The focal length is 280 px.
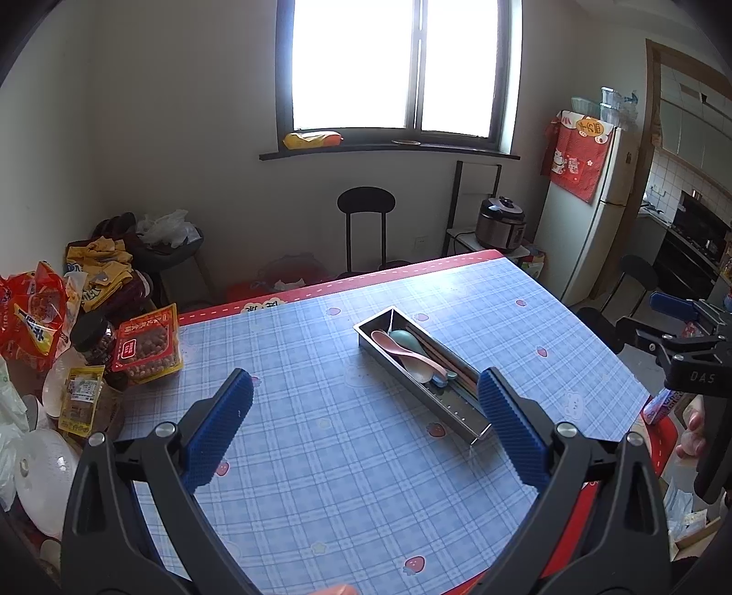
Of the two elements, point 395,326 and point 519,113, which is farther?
point 519,113

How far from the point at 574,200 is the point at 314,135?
5.456ft

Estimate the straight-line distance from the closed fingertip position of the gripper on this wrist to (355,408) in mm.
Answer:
319

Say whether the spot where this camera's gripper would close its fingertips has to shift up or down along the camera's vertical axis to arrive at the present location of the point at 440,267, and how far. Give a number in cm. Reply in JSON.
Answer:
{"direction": "up", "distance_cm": 10.6}

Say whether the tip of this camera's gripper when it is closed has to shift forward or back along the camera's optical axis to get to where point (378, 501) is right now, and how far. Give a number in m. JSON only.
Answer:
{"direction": "forward", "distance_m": 0.166}

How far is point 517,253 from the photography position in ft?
4.890

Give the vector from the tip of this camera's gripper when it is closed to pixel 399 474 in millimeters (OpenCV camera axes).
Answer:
(46, 213, 198)

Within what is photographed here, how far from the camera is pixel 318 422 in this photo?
39.3 cm

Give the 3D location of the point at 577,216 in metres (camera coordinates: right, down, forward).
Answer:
(1.417, -0.521, 1.449)

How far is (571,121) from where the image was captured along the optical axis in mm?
1236

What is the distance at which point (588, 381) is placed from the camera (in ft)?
1.416

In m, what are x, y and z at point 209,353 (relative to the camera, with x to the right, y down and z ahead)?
(-0.303, 0.115, 0.481)

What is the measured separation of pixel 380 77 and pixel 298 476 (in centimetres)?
156.8

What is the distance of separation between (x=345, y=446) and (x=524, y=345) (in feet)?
1.345

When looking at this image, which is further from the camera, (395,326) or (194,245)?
(194,245)

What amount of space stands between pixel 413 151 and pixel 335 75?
1.834ft

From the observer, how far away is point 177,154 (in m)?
0.867

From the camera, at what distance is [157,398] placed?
1.248 feet

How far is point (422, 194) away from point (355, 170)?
1.420 ft

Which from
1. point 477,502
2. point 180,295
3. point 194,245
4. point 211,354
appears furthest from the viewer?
point 180,295

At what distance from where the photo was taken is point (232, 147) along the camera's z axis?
38.05 inches

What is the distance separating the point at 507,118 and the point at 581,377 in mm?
1735

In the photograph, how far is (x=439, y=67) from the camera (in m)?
1.170

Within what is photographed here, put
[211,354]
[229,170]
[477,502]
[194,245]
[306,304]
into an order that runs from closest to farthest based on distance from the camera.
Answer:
[477,502]
[211,354]
[306,304]
[194,245]
[229,170]

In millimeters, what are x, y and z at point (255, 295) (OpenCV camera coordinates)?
(-491, 8, 1197)

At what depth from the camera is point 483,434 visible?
1.121 ft

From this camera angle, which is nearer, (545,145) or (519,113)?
(519,113)
